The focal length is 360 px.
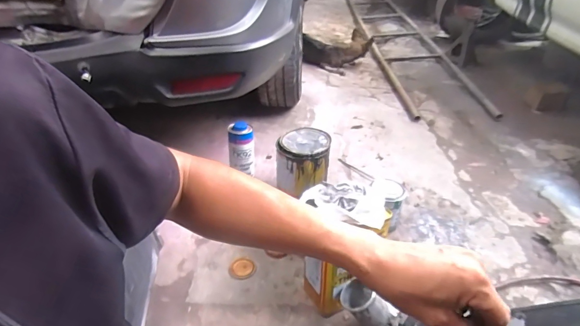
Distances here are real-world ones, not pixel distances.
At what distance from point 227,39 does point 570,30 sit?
1.462 m

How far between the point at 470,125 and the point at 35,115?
1660 mm

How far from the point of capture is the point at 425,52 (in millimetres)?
2254

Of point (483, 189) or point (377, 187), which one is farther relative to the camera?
point (483, 189)

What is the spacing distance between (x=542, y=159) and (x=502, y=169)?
0.602 feet

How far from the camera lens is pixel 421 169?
1.318 m

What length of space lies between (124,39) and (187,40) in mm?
157

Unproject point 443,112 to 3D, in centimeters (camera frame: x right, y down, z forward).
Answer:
(70.8, -23.4, 171.1)

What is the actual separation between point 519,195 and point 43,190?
4.454ft

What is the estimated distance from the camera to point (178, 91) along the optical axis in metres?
0.949

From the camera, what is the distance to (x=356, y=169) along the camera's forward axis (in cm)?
131.2

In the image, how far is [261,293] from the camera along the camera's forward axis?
885 millimetres

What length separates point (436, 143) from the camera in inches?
58.19

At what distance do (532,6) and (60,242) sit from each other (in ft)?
6.949

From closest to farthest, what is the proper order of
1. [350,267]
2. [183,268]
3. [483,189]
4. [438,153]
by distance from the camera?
[350,267]
[183,268]
[483,189]
[438,153]

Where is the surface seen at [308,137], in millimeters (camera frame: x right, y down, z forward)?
(56, -78, 1104)

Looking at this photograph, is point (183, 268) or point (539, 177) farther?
point (539, 177)

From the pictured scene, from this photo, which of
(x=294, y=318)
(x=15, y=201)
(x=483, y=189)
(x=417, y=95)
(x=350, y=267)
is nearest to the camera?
(x=15, y=201)

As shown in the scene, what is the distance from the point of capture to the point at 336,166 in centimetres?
130.3

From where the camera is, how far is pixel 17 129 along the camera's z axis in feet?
0.624

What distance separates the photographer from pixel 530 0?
5.758 ft

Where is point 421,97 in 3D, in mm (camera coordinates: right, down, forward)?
(660, -329, 1856)

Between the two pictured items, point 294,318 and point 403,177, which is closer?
point 294,318
